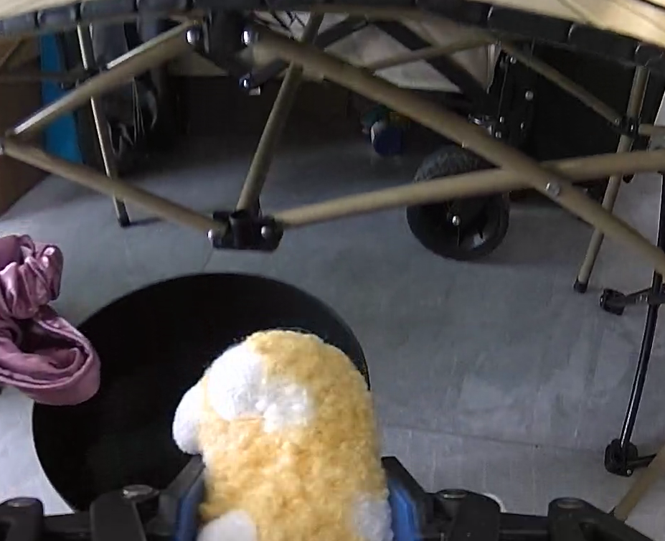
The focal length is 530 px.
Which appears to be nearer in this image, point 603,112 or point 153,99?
point 603,112

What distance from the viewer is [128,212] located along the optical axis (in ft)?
3.257

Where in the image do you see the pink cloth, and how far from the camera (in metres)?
[8, 321], 0.195 metres

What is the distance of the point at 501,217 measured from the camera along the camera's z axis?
809mm

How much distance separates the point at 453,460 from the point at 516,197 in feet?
2.118

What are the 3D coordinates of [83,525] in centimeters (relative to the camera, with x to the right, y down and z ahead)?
(-4.5, 4.5, 8.0)

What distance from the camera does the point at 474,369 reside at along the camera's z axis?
0.695 meters

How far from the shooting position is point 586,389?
671 millimetres

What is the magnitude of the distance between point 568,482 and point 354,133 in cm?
95.5

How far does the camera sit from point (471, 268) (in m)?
0.866

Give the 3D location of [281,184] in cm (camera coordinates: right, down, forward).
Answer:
(-10.1, -17.6, 107.2)

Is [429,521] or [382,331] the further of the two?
[382,331]

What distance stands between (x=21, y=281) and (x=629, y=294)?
863 mm

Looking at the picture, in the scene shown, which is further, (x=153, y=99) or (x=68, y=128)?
(x=68, y=128)

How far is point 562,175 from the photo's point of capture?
0.303 metres

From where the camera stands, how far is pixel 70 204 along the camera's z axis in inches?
40.58

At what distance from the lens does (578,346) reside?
732 millimetres

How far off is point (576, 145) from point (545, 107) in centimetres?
12.0

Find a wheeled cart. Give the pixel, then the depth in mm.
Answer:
[460,213], 821 mm
